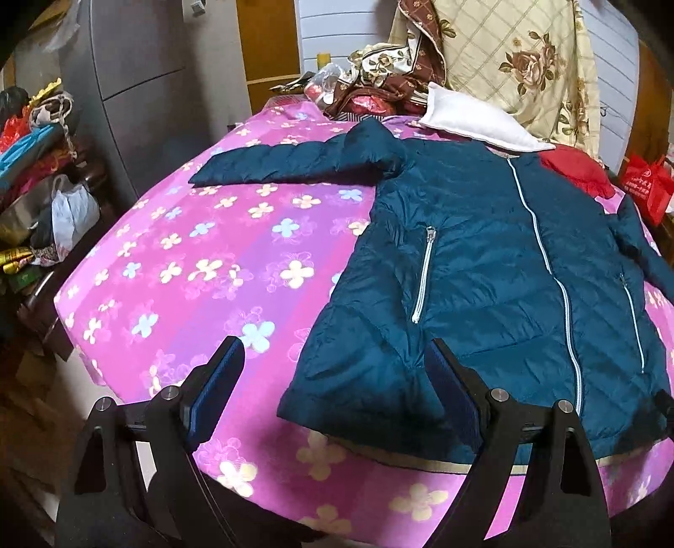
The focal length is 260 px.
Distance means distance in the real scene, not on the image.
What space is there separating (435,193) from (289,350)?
0.30m

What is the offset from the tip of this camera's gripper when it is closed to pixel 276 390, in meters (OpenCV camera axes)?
(-0.049, 0.065, 0.076)

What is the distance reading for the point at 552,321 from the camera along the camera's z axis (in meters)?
0.19

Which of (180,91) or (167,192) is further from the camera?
(180,91)

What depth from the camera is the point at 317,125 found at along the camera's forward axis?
0.70 meters

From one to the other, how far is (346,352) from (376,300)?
2.03 inches

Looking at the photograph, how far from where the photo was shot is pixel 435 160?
0.44 meters

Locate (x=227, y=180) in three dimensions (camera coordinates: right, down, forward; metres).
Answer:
(-0.211, -0.189, 0.462)

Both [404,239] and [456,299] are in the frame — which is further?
[404,239]

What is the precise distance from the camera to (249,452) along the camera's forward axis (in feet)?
0.55

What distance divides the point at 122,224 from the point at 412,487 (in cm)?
64.7

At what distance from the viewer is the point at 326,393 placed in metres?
0.17

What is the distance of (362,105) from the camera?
77.3 centimetres

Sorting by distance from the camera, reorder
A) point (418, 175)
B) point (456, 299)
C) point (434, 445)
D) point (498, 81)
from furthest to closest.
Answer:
point (498, 81)
point (418, 175)
point (456, 299)
point (434, 445)

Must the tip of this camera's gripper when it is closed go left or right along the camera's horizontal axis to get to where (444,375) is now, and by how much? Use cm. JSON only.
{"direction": "right", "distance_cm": 4.4}

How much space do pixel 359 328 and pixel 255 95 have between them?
1.48 metres

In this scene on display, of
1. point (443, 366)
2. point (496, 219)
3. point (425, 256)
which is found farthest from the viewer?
point (496, 219)

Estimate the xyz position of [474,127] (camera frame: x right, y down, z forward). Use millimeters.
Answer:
(409, -428, 580)

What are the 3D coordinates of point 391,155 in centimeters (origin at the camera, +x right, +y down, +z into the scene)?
(9.3, -19.5, 38.3)

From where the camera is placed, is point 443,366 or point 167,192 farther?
point 167,192

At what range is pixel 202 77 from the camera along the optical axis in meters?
1.11

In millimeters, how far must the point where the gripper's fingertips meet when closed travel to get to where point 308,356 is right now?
64

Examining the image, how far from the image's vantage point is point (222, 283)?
11.52 inches

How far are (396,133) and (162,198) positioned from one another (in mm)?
614

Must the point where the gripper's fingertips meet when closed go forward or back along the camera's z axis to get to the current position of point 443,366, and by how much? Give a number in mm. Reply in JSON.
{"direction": "back", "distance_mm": 39}

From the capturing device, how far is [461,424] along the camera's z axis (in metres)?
0.07

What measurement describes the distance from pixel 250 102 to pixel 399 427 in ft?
5.21
